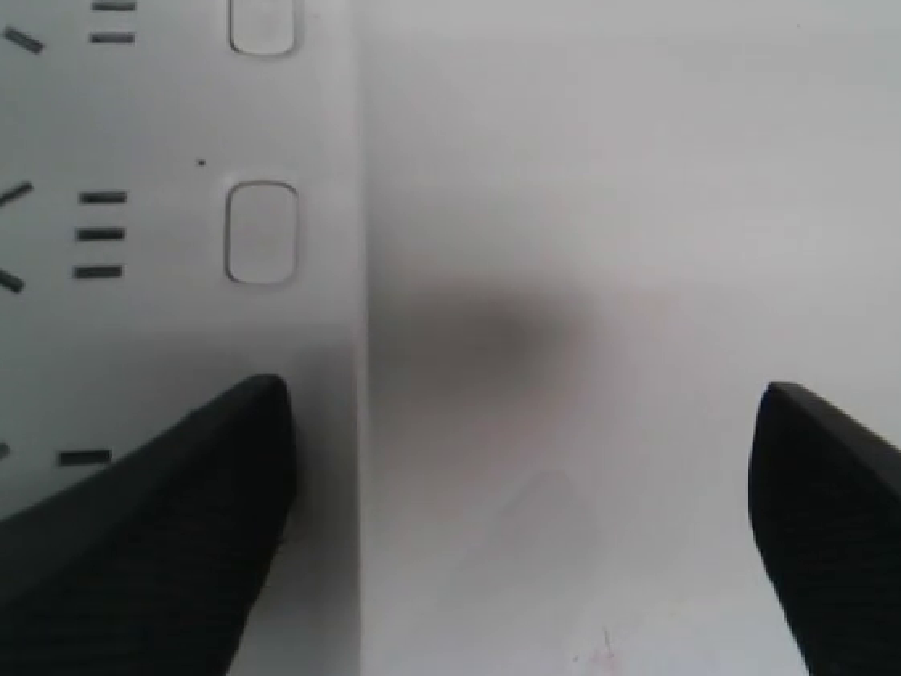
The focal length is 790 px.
### Against the strip, is the switch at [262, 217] down or up in the picture?
Down.

### Can you say whether the gripper must move left to come in line with the strip, which is not moving? (Y/N)
Y.

### To get to the strip in this view, which way must the switch slide, left or right?
Left.

### Does a forward move of 40 mm take the gripper's fingertips past the switch? (Y/N)
Y.

